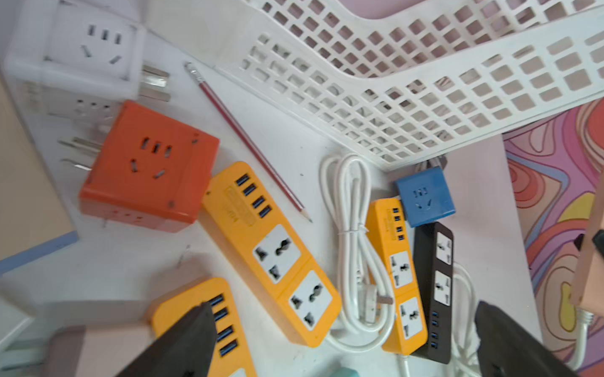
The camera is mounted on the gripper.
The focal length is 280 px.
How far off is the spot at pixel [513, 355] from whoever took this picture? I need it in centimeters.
I'd estimate 7.0 cm.
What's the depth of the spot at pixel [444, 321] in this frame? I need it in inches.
It's roughly 13.6 in from the lens.
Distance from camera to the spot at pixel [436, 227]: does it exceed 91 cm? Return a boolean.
false
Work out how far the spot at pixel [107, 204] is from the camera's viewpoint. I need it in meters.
Approximately 0.180 m.
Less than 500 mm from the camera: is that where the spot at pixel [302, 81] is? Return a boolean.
true
